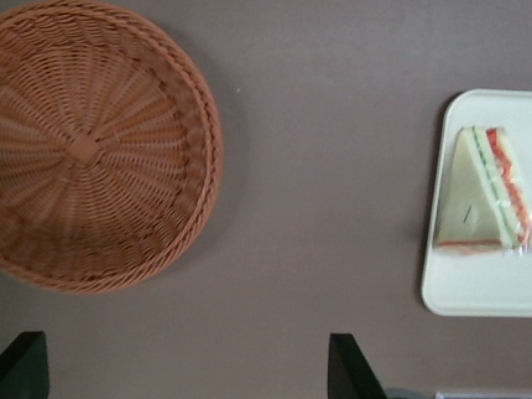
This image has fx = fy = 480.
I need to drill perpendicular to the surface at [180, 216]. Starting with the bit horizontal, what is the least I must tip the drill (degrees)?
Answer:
29°
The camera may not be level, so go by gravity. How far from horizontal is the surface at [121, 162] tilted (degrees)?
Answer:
0°
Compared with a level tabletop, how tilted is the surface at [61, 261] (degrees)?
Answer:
54°
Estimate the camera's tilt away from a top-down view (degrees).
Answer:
15°
